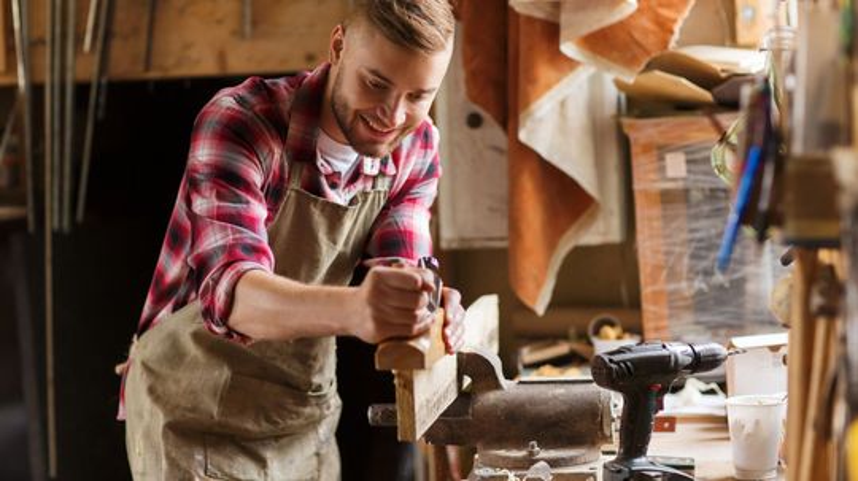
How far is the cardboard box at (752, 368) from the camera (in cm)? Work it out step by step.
Edges: (756, 334), (756, 395)
Real span ≈ 12.4 cm
Apparent span = 395 − 334 = 61 px
Focal length ≈ 1300 px
Distance = focal length × real span ÷ apparent span = 1300 × 12.4 ÷ 61 = 264.3 cm
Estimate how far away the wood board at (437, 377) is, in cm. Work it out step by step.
Edges: (375, 366), (498, 298)
Real span ≈ 20.9 cm
Apparent span = √((498 − 375)² + (366 − 298)²) = 141 px
Distance = focal length × real span ÷ apparent span = 1300 × 20.9 ÷ 141 = 192.7 cm
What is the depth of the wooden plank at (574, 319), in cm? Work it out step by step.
Edges: (509, 324), (640, 317)
Real span ≈ 40.0 cm
Apparent span = √((640 − 509)² + (324 − 317)²) = 131 px
Distance = focal length × real span ÷ apparent span = 1300 × 40.0 ÷ 131 = 396.9 cm
